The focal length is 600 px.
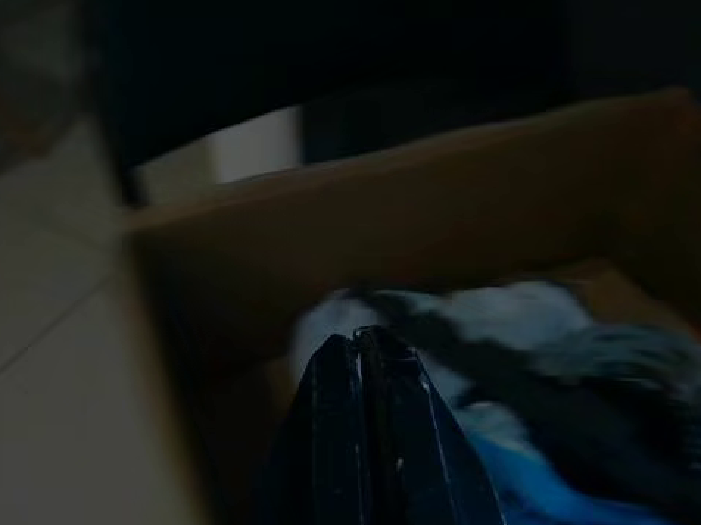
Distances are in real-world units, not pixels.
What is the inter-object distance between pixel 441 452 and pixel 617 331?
376 mm

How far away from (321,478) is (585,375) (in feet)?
1.05

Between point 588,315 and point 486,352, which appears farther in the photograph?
point 588,315

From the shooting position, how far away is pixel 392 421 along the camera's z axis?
0.247ft

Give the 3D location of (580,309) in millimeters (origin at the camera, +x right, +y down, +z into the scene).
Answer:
(162, 33, 433)

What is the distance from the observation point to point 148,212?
1.248ft

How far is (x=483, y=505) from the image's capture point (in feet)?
0.22

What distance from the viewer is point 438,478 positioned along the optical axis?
0.226ft

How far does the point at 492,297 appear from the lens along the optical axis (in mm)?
441

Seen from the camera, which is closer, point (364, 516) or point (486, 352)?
point (364, 516)

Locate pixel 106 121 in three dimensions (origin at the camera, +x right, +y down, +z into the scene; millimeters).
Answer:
(-181, -105, 439)

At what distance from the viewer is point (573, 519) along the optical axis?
0.29 meters

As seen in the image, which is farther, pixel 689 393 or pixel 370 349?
pixel 689 393

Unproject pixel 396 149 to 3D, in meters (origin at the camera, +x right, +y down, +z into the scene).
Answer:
(0.033, -0.082, 0.440)

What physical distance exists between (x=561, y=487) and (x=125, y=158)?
14.43 inches

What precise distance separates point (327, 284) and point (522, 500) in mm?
229

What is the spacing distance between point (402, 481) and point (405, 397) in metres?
0.01

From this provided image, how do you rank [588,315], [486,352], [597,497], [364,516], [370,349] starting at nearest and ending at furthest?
[364,516], [370,349], [597,497], [486,352], [588,315]

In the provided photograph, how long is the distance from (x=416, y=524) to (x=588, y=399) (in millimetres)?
291

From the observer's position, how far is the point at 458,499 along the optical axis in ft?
0.22

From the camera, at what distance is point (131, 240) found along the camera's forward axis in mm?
367

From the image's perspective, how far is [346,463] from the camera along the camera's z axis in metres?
0.07

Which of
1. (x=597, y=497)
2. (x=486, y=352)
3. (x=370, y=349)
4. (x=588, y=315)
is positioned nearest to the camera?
(x=370, y=349)
